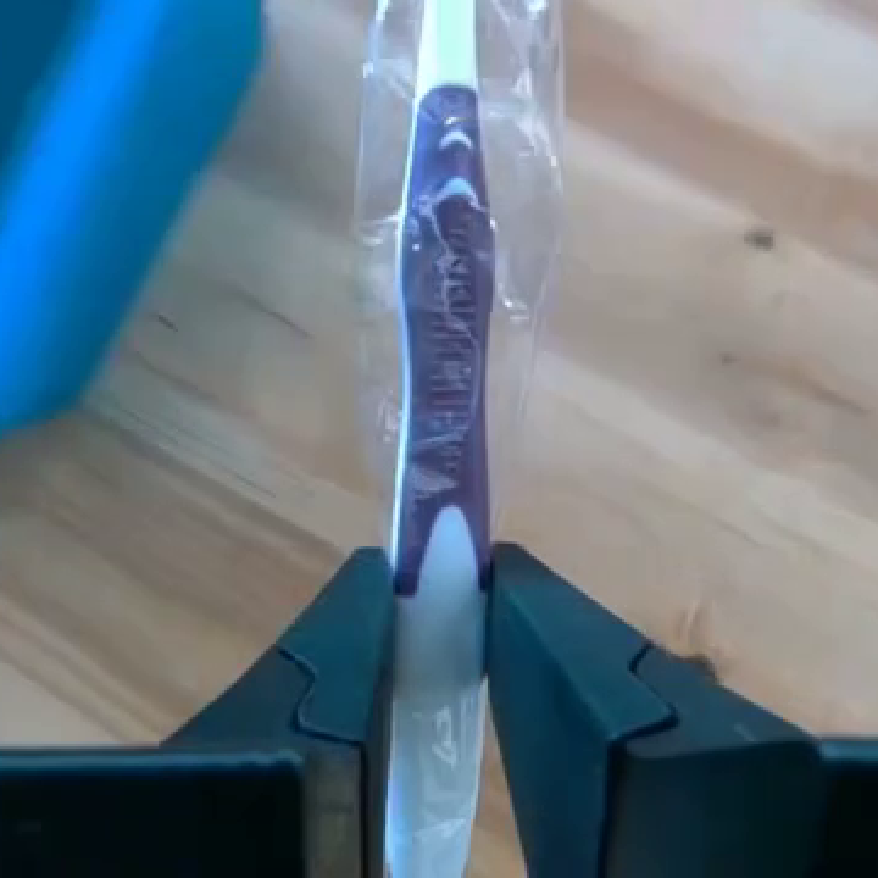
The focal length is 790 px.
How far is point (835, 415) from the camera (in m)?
0.166
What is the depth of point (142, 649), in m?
0.177
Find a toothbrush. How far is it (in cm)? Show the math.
Position in the image: (447, 228)
Endpoints: (400, 438), (485, 439)
Apparent size = sqrt((485 - 400)^2 + (439 - 438)^2) = 85 px
Physical size: about 1.0 cm
Depth = focal length * physical size / apparent size = 790 * 1.0 / 85 = 9.3 cm
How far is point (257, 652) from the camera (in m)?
0.175
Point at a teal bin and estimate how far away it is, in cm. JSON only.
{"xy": [64, 98], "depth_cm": 10.9}
